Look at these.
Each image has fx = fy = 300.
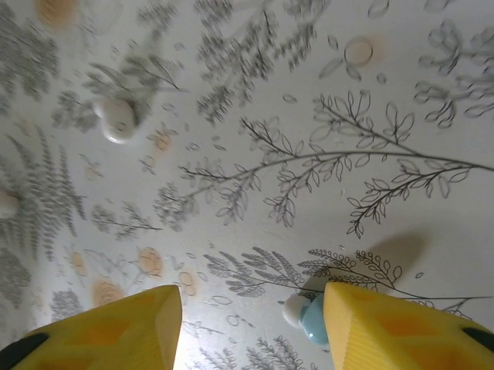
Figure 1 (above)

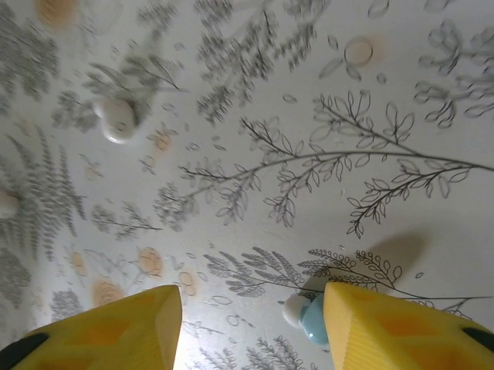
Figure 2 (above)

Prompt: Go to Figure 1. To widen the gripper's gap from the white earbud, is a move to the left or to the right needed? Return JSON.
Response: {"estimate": "right"}

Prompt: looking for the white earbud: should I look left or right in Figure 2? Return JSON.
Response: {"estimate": "left"}

